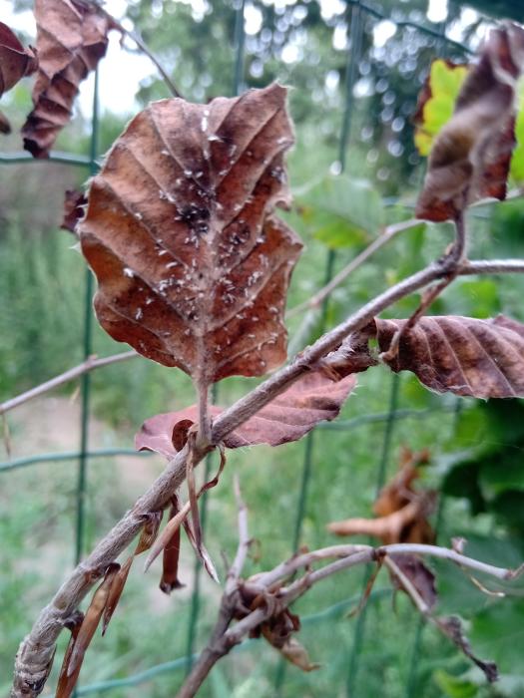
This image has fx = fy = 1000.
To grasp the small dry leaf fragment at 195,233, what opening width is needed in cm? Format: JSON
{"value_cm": 5.1}

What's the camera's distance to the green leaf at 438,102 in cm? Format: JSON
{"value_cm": 27.3}

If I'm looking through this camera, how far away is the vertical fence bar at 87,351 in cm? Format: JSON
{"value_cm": 36.3}

